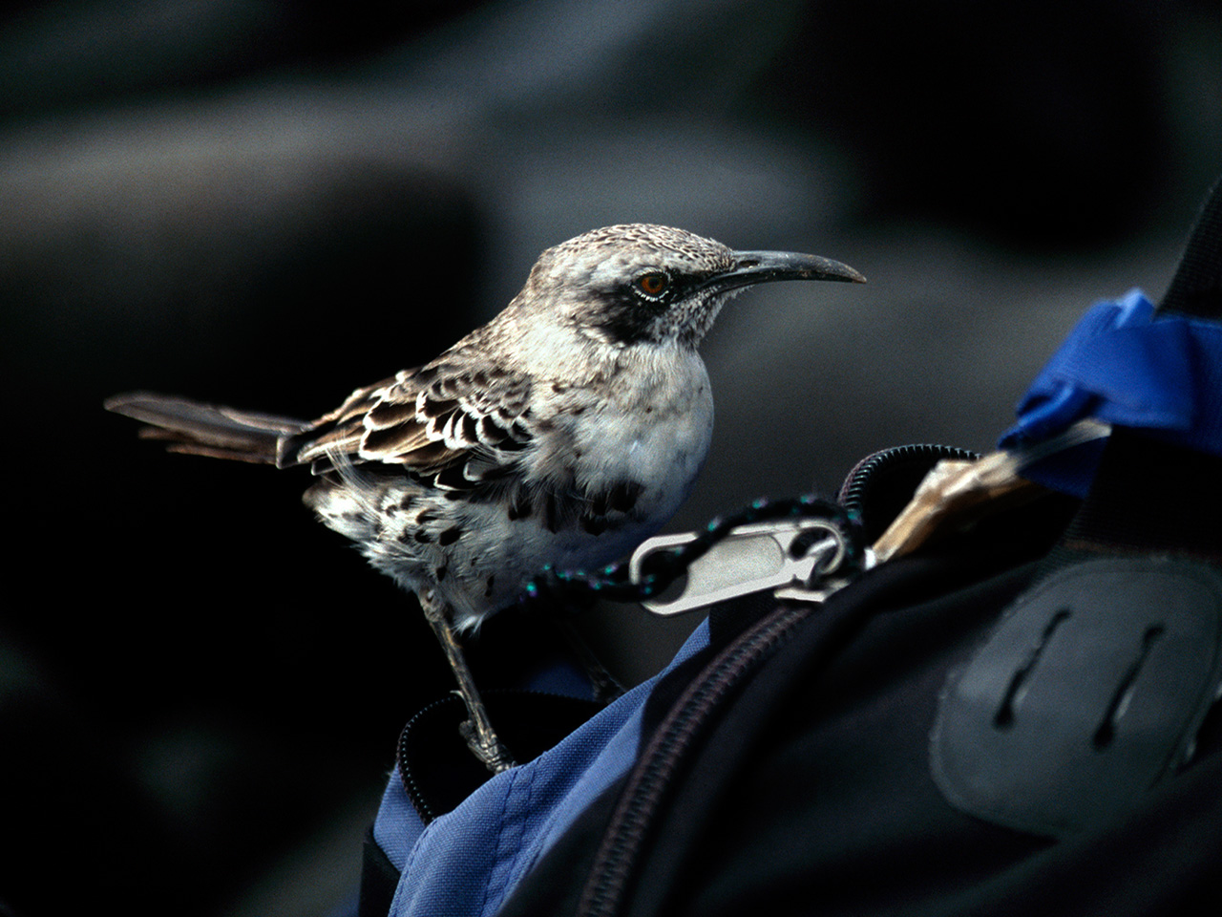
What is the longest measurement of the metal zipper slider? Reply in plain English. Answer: The span of the metal zipper slider along its longest direction is 0.039 m.
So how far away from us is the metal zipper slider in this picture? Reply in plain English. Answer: The image puts the metal zipper slider at a depth of 0.287 m.
